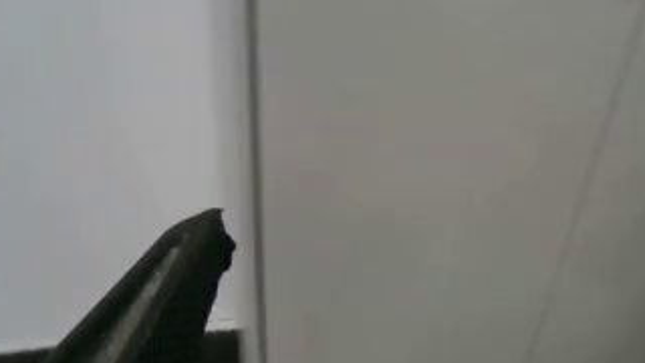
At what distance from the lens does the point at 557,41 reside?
0.36 metres

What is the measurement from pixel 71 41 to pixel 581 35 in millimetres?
391

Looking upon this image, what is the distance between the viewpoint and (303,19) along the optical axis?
0.32 metres

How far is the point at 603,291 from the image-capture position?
488 millimetres

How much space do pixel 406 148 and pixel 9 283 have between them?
0.46 metres

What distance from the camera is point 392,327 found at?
46.5 cm

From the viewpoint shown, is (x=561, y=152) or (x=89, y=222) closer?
(x=561, y=152)

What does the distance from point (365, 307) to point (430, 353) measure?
85mm

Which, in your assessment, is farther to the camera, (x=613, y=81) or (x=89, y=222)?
(x=89, y=222)

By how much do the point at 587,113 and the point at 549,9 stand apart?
0.252 feet

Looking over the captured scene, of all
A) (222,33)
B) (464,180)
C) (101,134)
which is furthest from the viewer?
(101,134)

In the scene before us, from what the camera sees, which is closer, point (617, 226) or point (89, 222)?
point (617, 226)

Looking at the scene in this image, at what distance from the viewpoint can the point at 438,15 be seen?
0.34m

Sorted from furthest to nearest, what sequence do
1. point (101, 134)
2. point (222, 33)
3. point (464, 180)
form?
point (101, 134) > point (464, 180) > point (222, 33)

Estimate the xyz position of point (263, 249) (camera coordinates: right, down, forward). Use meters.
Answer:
(-0.035, 0.041, 0.396)

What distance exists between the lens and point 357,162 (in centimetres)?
37.6

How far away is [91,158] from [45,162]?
0.04m

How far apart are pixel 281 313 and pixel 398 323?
0.09m

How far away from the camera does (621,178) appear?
424 mm

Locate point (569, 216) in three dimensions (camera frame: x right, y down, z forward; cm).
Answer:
(17.0, 2.4, 43.7)

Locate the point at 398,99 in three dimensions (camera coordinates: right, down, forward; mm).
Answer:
(41, -44, 358)

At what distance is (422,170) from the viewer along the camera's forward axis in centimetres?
38.9

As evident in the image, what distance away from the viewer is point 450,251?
43.3 cm
